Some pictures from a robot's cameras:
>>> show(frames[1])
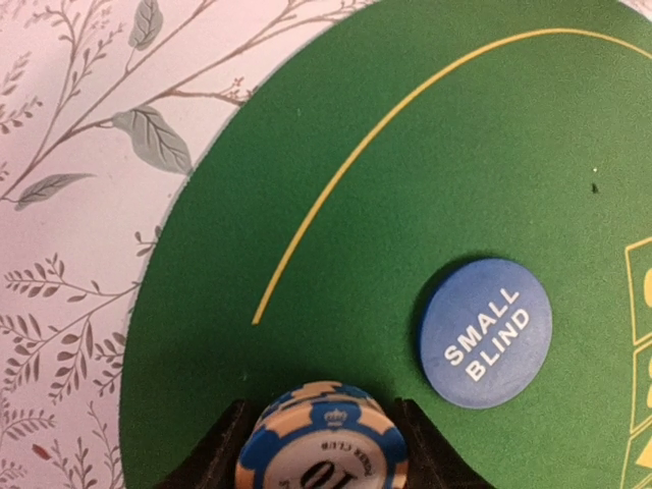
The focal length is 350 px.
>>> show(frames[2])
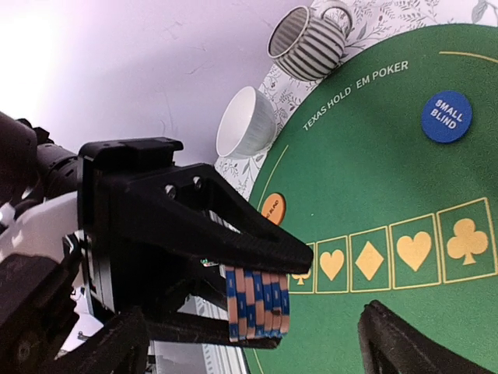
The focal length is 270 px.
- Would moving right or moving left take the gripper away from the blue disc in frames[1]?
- left
